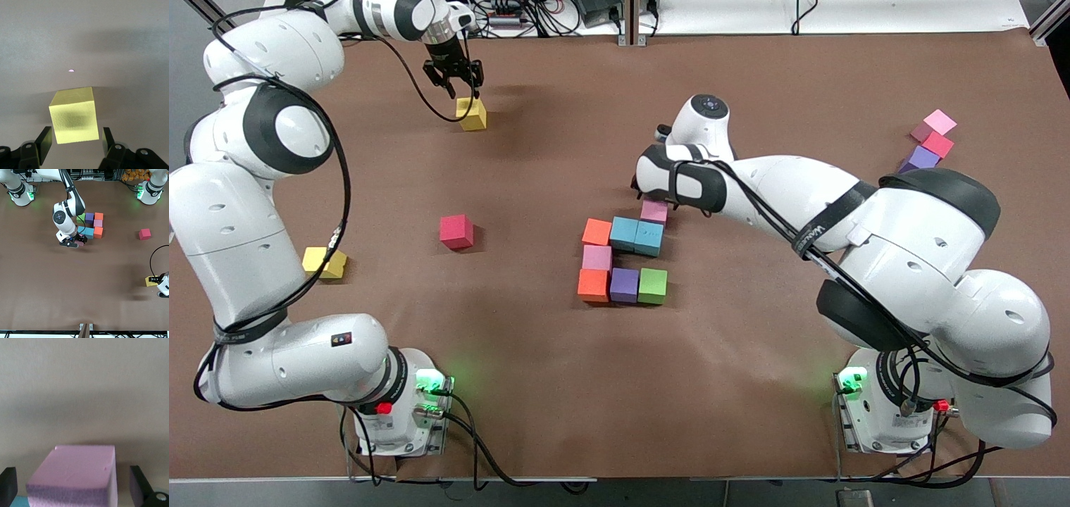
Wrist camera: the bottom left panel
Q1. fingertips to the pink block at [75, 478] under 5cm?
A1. yes

